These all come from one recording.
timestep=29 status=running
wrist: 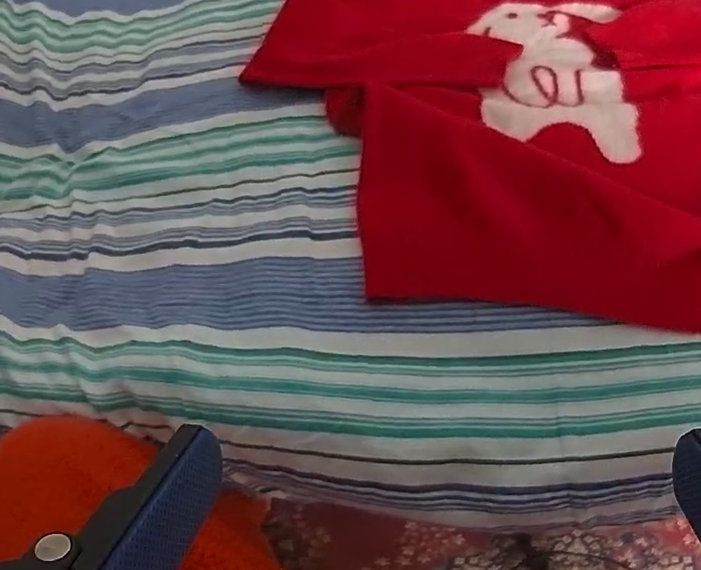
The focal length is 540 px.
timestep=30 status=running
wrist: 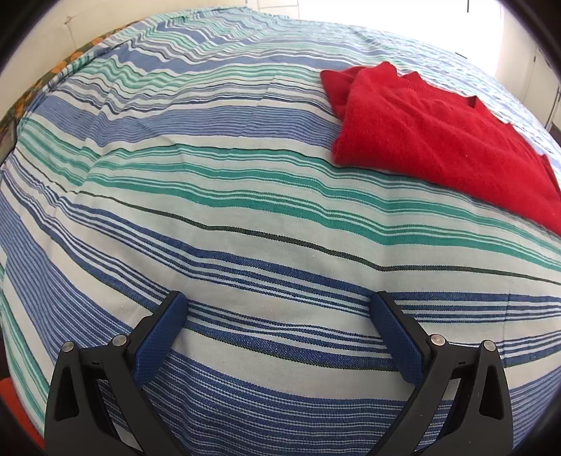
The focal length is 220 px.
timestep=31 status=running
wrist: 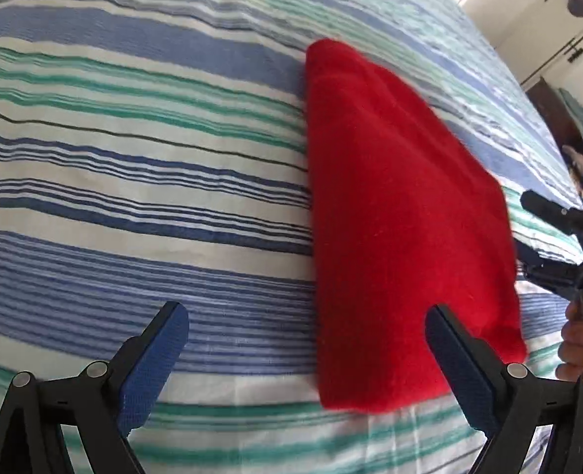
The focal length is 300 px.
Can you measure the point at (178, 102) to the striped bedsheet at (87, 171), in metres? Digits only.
0.078

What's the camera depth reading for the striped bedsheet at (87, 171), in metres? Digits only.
0.139

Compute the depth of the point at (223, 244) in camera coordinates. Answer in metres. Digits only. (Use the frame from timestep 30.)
0.107

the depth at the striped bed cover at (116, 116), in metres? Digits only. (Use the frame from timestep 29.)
0.477

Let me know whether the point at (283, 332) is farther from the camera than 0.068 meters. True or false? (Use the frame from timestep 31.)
true

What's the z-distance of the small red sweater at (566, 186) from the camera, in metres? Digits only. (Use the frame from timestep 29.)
0.302

